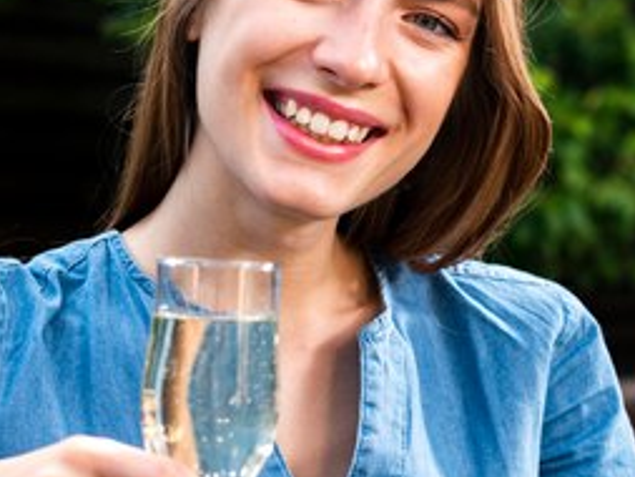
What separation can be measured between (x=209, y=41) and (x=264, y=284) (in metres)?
0.45

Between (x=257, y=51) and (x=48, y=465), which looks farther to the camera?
(x=257, y=51)

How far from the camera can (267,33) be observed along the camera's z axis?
1.66 m

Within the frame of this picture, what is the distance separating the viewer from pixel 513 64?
1.82 metres

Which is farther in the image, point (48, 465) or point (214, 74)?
point (214, 74)

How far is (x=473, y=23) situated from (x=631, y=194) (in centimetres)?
489

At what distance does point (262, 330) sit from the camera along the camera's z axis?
1318mm

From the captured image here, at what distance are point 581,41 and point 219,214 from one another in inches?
196

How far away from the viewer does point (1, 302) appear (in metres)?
1.64

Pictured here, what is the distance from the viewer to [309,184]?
5.42 ft

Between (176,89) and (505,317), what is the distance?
37 centimetres

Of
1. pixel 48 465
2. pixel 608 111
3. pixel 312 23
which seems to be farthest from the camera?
pixel 608 111

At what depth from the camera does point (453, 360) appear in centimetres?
185

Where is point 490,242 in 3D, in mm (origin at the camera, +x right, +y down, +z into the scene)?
(166, 4, 1941)

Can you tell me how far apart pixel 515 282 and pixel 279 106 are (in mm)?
385

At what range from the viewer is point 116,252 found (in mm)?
1777

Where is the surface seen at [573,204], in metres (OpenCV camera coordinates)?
(0.80, -0.11, 6.34)

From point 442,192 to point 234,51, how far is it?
13.1 inches

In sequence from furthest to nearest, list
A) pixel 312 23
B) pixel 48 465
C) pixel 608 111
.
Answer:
1. pixel 608 111
2. pixel 312 23
3. pixel 48 465

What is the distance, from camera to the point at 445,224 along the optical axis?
192 centimetres

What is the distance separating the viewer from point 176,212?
1811mm

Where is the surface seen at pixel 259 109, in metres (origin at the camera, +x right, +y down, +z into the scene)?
(-0.05, -0.11, 1.67)
